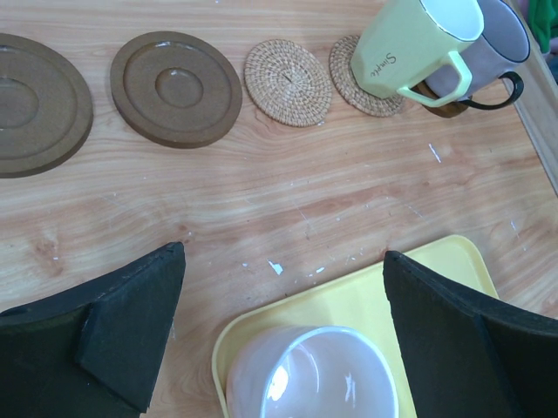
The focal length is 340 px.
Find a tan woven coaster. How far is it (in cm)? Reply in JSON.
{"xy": [288, 82], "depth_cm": 34.5}
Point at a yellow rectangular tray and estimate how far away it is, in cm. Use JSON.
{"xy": [351, 300], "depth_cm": 30.8}
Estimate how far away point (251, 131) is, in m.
0.32
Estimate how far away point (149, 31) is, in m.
0.31
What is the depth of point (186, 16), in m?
0.33
